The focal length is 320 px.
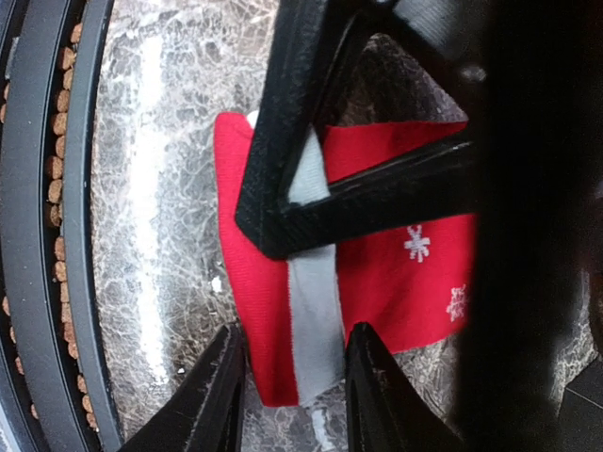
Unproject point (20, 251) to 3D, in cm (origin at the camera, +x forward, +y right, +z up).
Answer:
(8.5, -9.5, -0.9)

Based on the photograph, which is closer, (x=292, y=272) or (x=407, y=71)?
(x=292, y=272)

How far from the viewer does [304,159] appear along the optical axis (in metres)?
0.070

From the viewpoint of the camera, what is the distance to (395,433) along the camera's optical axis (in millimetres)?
44

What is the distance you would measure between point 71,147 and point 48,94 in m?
0.023

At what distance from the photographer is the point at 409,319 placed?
0.339 ft

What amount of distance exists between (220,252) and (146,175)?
0.111ft

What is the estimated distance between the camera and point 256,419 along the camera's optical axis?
0.345ft

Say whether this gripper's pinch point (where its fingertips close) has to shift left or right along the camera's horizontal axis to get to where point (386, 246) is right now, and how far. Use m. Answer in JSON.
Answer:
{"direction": "right", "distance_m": 0.028}

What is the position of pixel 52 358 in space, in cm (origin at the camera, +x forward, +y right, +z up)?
(9.0, -8.9, -4.9)

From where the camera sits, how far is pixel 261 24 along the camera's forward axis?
0.095 metres

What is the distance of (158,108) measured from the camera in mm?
91

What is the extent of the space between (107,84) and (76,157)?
1.03 inches

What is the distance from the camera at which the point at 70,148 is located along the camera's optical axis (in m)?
0.087

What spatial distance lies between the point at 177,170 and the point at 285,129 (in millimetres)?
47

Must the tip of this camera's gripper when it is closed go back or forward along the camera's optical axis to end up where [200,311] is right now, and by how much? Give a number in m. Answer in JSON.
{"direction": "forward", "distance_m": 0.018}

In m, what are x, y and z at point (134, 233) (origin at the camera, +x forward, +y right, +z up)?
(0.093, -0.049, -0.002)

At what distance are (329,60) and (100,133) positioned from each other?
0.078 metres

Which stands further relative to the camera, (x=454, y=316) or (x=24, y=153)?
(x=454, y=316)

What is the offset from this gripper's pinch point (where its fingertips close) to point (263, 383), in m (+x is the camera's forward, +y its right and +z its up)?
(0.009, -0.010, -0.017)

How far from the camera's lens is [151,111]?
0.091 meters

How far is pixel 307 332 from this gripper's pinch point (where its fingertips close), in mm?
4

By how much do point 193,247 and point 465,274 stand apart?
96mm

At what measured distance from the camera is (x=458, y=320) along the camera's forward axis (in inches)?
4.26
